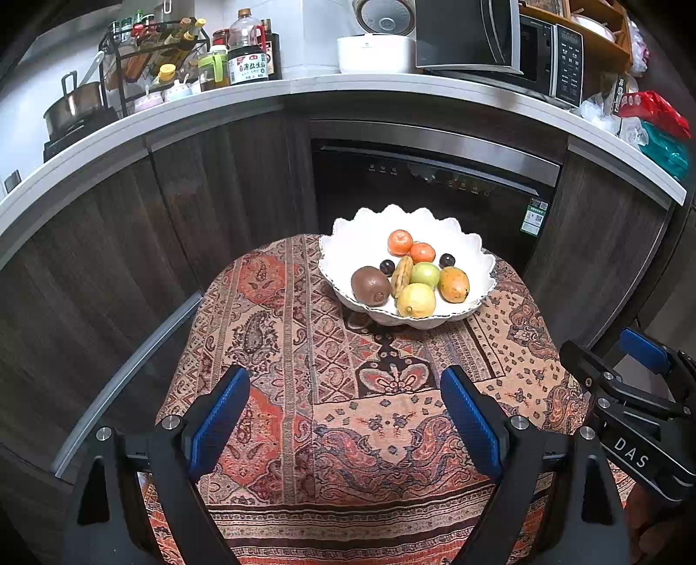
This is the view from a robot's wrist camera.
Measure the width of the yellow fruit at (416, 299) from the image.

53 millimetres

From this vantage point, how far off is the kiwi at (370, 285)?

379 millimetres

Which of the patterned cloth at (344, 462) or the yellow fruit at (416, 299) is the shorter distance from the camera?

the patterned cloth

